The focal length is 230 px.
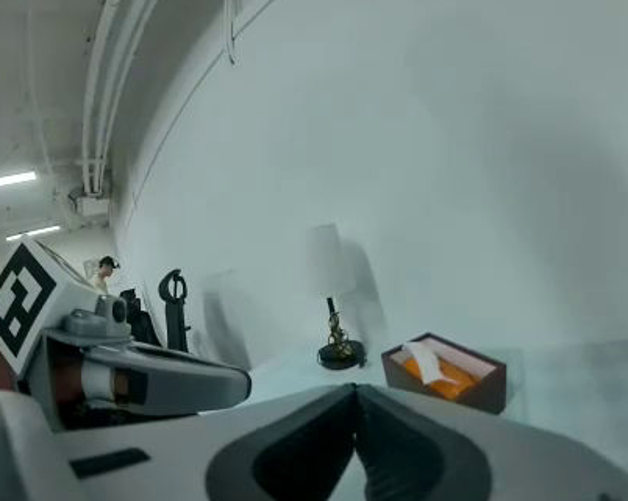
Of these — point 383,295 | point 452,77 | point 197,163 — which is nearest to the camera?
point 452,77

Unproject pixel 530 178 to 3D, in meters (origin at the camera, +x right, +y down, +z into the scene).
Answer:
(0.437, -0.160, 0.355)

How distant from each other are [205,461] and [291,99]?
914mm

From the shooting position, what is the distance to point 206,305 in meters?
1.491

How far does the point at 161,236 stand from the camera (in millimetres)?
1957

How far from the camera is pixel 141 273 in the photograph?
118.95 inches

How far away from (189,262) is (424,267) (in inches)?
59.68

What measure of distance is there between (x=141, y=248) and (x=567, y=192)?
11.790 feet

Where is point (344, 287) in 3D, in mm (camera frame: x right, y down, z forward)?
(73, 92, 567)

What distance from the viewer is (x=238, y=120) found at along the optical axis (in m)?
0.972

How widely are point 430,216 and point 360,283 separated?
28.4cm

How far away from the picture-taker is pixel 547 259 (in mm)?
349

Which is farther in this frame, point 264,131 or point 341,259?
point 264,131

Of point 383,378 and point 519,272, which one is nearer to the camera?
point 519,272

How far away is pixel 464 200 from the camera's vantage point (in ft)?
1.503

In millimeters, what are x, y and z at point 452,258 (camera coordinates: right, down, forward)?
(324, 15, 494)

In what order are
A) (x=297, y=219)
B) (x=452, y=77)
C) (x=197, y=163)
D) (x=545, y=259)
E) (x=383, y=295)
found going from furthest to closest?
(x=197, y=163) → (x=297, y=219) → (x=383, y=295) → (x=452, y=77) → (x=545, y=259)

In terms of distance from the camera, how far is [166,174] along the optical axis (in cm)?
167.8

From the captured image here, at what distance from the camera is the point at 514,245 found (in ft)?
1.295

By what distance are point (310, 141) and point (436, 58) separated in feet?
1.416

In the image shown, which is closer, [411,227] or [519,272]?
[519,272]

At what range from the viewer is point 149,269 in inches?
101.05

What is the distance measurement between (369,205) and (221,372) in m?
0.561
